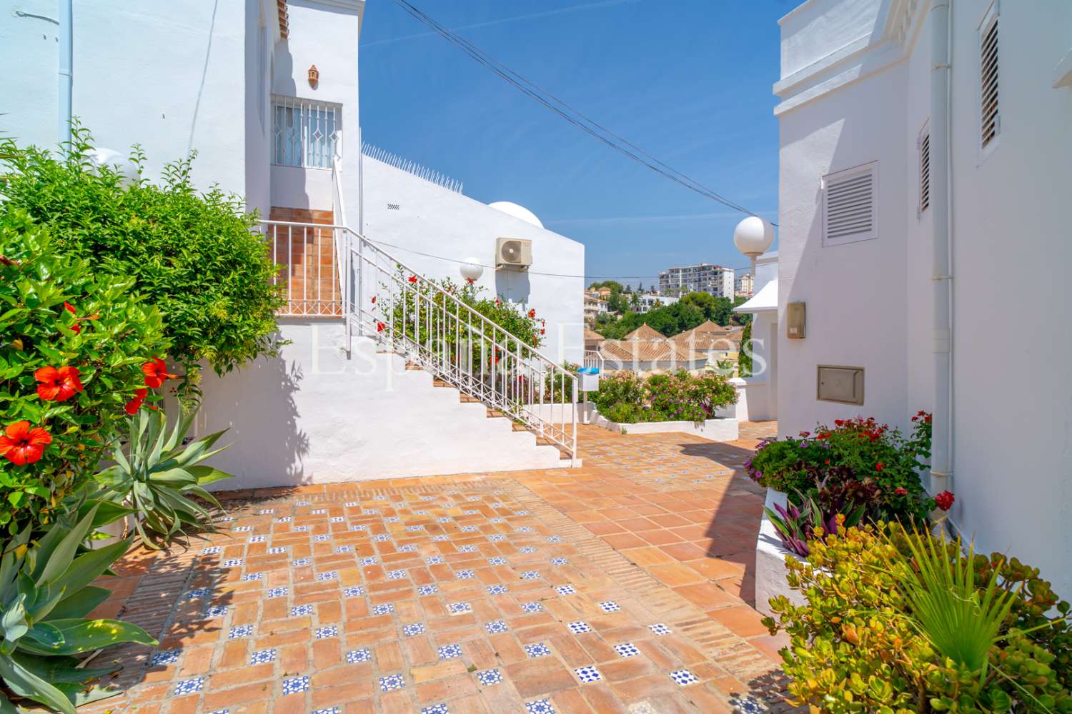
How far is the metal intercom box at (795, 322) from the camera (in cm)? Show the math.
Opposite edges: (796, 301), (795, 339)
True size ≈ 41.5 cm
Apparent size = √((796 − 795)² + (339 − 301)²) = 38 px
Focal length ≈ 580 px
Depth = focal length × true size ÷ apparent size = 580 × 41.5 ÷ 38 = 633.4 cm
